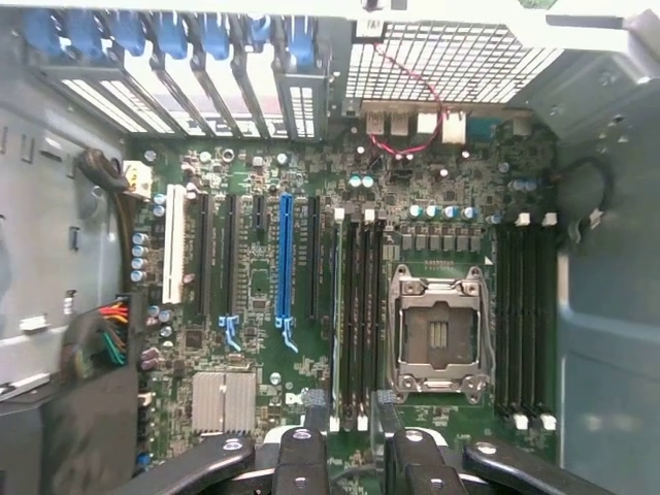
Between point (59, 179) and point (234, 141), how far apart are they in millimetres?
125

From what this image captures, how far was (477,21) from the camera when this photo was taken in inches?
6.58

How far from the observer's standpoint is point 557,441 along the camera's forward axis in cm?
30.6

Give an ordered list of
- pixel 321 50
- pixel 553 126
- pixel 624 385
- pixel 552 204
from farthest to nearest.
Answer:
pixel 552 204, pixel 553 126, pixel 624 385, pixel 321 50

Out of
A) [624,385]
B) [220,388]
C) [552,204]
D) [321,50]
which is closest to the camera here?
[321,50]

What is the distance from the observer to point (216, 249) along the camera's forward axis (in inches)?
12.23

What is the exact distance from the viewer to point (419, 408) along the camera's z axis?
12.11 inches

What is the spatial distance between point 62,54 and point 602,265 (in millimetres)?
342

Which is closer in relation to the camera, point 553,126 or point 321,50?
point 321,50

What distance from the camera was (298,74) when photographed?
0.674ft

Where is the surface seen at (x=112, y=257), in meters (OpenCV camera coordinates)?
(-0.158, 0.004, 0.295)

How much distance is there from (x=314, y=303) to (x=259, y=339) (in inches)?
1.97

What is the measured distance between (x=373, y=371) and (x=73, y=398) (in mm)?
193

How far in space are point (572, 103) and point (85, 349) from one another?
1.062 feet

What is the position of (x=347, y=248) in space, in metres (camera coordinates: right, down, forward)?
(0.014, -0.003, 0.311)

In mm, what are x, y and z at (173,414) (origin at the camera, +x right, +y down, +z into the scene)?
(-117, 122, 303)

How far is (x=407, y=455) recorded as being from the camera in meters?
0.10

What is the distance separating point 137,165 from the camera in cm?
28.8

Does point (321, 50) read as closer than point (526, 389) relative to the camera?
Yes

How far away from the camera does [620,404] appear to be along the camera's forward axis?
0.25m

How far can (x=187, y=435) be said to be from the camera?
0.30 m

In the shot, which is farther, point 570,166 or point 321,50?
point 570,166

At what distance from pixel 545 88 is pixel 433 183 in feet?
0.32
